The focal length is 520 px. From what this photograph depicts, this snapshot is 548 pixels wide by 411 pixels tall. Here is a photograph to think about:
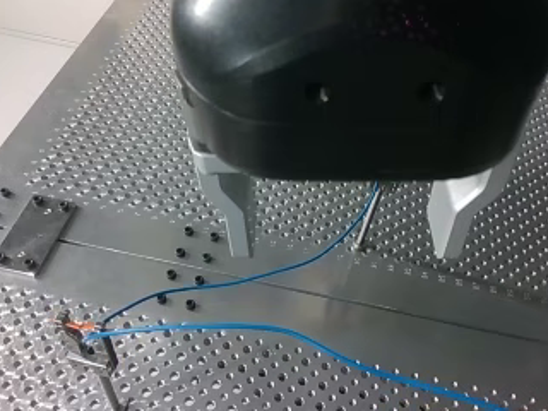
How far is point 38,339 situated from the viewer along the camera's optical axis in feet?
1.667

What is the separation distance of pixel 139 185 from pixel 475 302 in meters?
0.416

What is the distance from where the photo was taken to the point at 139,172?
0.656 m

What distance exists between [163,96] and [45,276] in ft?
1.024

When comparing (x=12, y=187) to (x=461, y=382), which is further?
(x=12, y=187)

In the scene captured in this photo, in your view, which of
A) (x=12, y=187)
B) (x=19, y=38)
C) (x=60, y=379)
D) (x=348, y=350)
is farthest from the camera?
(x=19, y=38)

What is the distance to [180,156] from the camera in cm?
67.9

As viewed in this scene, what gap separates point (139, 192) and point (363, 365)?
33.1 centimetres

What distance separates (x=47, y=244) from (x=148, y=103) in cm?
25.4

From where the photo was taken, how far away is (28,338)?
0.508 metres

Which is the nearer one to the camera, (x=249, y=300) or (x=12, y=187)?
(x=249, y=300)

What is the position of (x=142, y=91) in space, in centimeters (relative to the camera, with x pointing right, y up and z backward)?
(-18.4, 16.0, -75.2)

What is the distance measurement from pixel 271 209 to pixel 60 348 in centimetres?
27.1

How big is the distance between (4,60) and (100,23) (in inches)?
47.47

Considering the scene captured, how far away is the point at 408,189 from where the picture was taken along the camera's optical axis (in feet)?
2.216

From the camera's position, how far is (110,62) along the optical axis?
787 mm

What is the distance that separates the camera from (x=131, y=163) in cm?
66.4

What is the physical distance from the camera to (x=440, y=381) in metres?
0.509

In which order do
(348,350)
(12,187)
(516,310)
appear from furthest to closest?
(12,187), (516,310), (348,350)

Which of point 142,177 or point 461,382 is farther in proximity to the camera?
point 142,177

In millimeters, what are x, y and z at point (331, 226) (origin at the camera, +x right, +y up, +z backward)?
(69, -26, -626)

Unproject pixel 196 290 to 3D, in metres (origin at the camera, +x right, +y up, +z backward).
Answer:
(-0.082, -0.090, -0.553)

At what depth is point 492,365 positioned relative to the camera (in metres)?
0.524
